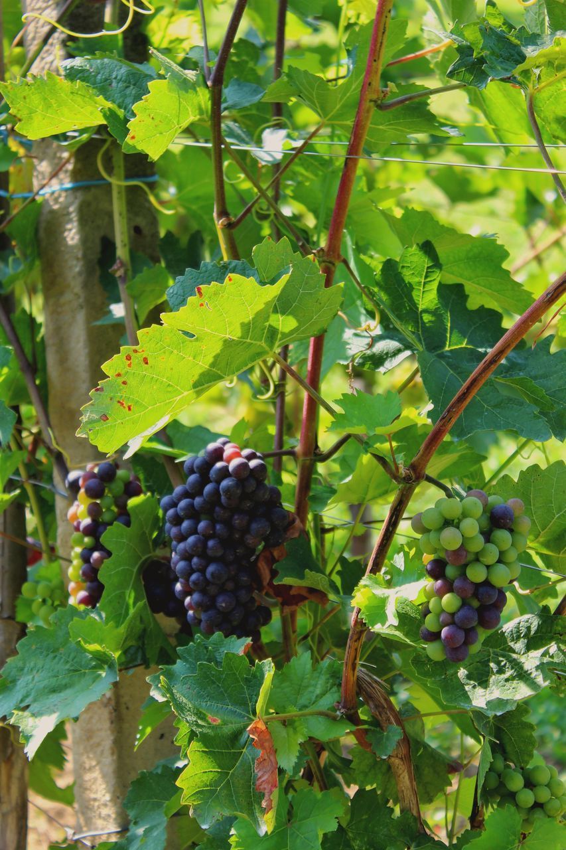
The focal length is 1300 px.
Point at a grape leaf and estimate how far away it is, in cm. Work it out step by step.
Location: (204, 354)
Edge pixels: (79, 431), (321, 275)
Apparent size = sqrt((321 - 79)^2 + (431 - 275)^2) = 288 px
True size ≈ 17.9 cm
Depth = focal length * true size / apparent size = 1300 * 17.9 / 288 = 80.8 cm
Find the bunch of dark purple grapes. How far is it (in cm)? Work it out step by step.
Location: (223, 537)
Edge pixels: (221, 631), (226, 439)
Apparent size = sqrt((226 - 221)^2 + (631 - 439)^2) = 192 px
True size ≈ 13.1 cm
Depth = focal length * true size / apparent size = 1300 * 13.1 / 192 = 88.7 cm
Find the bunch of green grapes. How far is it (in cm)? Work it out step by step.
Location: (468, 570)
Edge pixels: (448, 659), (484, 493)
Apparent size = sqrt((484 - 448)^2 + (659 - 493)^2) = 170 px
True size ≈ 10.2 cm
Depth = focal length * true size / apparent size = 1300 * 10.2 / 170 = 78.0 cm
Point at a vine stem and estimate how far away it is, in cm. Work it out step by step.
Location: (121, 242)
Edge pixels: (115, 145), (130, 343)
Apparent size = sqrt((130 - 115)^2 + (343 - 145)^2) = 199 px
True size ≈ 16.9 cm
Depth = focal length * true size / apparent size = 1300 * 16.9 / 199 = 110.4 cm
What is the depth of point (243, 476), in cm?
87.9
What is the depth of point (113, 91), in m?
0.93
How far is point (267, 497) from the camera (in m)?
0.89
